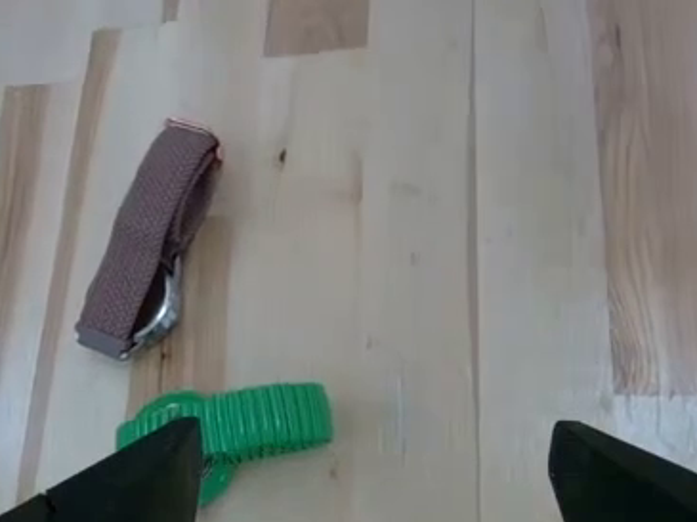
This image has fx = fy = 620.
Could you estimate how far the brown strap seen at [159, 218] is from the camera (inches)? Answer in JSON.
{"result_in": 9.2}
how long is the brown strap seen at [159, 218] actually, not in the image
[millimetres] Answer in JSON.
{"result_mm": 93}
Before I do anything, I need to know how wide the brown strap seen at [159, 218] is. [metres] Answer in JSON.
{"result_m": 0.026}
